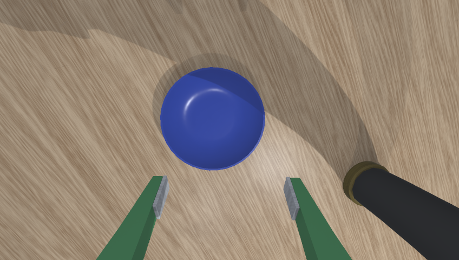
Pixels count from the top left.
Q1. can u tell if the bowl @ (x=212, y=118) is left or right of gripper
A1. left

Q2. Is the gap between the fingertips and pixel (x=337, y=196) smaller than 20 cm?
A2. no

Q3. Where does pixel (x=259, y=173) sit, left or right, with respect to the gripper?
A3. right

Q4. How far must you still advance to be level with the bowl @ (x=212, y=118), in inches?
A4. 8 in

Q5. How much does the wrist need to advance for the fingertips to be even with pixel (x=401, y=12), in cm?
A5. 30 cm

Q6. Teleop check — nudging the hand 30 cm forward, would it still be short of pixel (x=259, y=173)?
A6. no

